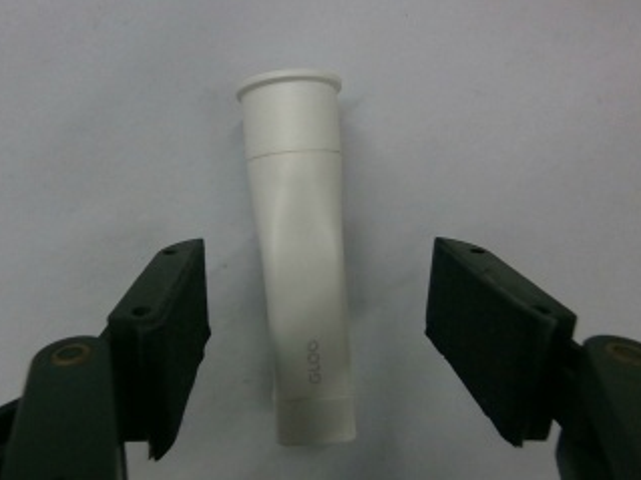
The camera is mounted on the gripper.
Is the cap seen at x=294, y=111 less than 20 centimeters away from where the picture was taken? yes
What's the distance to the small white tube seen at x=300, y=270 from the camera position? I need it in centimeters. 11.0 centimeters
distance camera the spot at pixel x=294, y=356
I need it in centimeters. 11.0 centimeters
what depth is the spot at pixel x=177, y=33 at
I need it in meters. 0.130 meters
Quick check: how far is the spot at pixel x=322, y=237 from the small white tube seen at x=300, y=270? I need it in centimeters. 1.0 centimeters
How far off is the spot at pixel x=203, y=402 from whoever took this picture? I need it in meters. 0.130 meters
